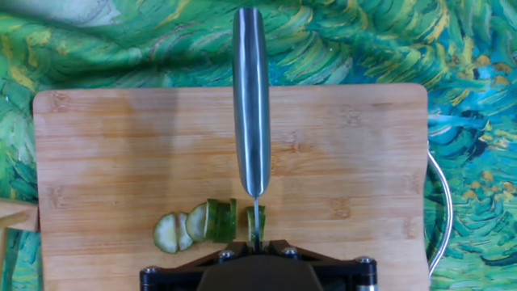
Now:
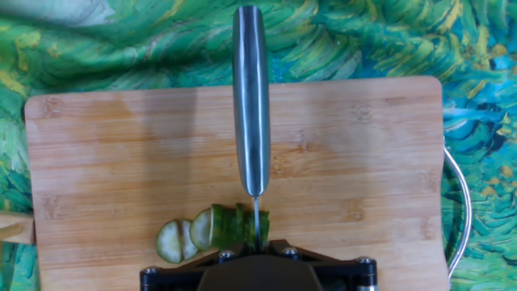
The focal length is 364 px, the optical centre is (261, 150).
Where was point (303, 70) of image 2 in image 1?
[297, 74]
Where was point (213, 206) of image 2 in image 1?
[209, 201]
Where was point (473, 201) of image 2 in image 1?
[455, 204]
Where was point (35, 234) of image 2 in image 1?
[40, 222]
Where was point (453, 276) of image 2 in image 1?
[434, 274]
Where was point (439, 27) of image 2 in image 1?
[426, 37]
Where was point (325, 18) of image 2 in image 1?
[318, 25]
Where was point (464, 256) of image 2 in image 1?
[445, 256]
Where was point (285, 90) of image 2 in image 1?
[280, 93]
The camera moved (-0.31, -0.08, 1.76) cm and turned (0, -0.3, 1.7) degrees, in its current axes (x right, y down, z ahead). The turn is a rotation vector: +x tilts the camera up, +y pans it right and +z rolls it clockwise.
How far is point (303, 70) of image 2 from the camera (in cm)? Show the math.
Same point in image 1: (297, 74)
Lens distortion: small
With the camera's turn undone = (297, 74) rotated by (0, 0.3, -1.7) degrees = (297, 73)
Parallax in x = 297 - 303 = -6 px, too small to triangulate
Estimated depth ≈ 31.0 cm
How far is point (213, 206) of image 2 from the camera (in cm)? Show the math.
Same point in image 1: (209, 201)
Lens distortion: small
With the camera's turn undone = (209, 201) rotated by (0, 0.3, -1.7) degrees = (212, 202)
Parallax in y = 202 - 206 = -4 px, too small to triangulate
Estimated depth ≈ 29.4 cm
